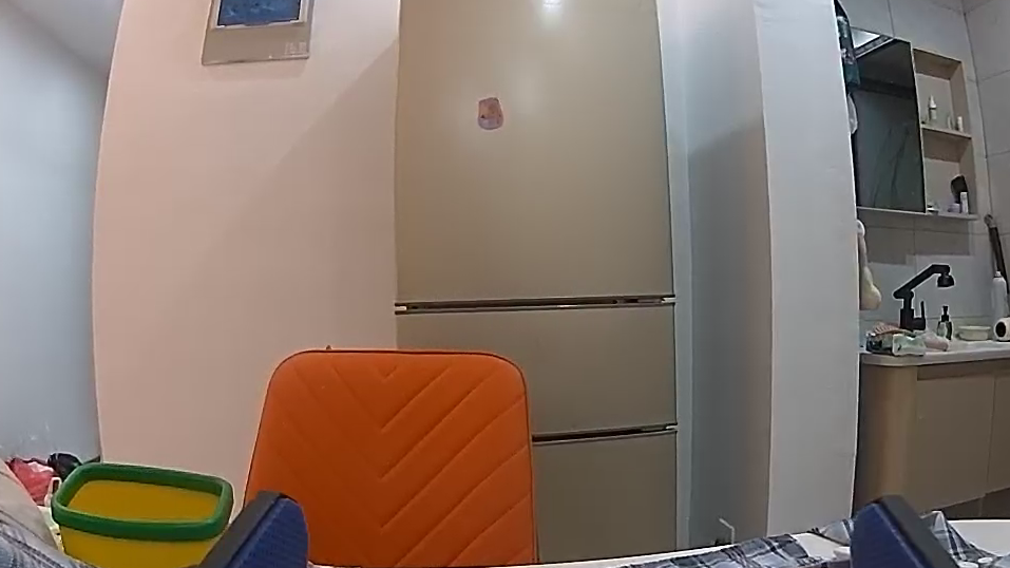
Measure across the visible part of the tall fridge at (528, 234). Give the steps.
True size ≈ 50.4 cm
Edges: (397, 237), (669, 231)
Size in pixels = √((669 − 397)² + (237 − 231)²) = 272 px
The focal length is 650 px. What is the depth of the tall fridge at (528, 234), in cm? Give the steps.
Distance = focal length × true size / size in pixels = 650 × 50.4 / 272 = 120.4 cm
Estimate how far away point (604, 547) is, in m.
1.189
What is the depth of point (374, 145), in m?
1.592
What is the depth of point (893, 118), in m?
1.846
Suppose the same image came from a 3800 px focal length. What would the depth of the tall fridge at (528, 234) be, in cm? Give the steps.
Distance = focal length × true size / size in pixels = 3800 × 50.4 / 272 = 704.1 cm
